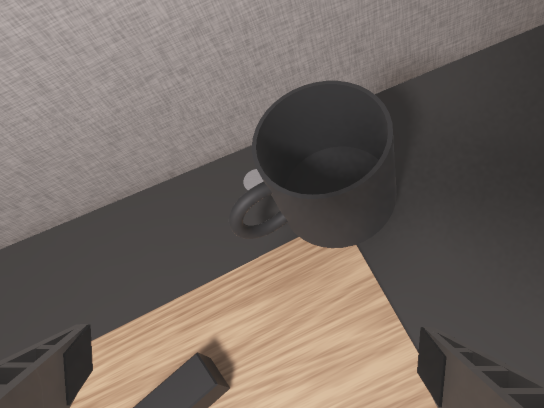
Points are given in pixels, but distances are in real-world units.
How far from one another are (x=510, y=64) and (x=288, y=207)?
23.1 cm

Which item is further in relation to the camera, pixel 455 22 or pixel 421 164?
pixel 455 22

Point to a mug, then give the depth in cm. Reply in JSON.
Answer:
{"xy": [323, 159], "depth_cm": 37.7}

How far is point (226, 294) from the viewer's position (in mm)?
349

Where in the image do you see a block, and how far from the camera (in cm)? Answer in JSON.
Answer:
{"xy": [173, 404], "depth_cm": 29.5}

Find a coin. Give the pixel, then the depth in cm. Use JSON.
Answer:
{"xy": [252, 179], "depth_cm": 39.1}

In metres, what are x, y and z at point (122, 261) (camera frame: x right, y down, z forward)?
(-0.128, 0.049, 0.390)

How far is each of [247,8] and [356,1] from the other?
17.2cm

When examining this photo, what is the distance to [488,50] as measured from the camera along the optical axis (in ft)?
1.28

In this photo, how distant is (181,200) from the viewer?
40.3 centimetres

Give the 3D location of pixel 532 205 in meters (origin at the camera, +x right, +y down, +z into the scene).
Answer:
(0.181, 0.001, 0.322)

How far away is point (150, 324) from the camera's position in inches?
13.96

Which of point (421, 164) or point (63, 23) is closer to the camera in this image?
point (421, 164)

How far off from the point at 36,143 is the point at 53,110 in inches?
3.19

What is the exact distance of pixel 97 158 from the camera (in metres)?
0.82

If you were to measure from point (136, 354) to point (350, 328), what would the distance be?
162 mm

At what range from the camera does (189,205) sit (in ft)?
1.31

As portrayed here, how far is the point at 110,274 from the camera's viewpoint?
0.39 meters

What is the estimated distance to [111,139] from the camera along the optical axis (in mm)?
795
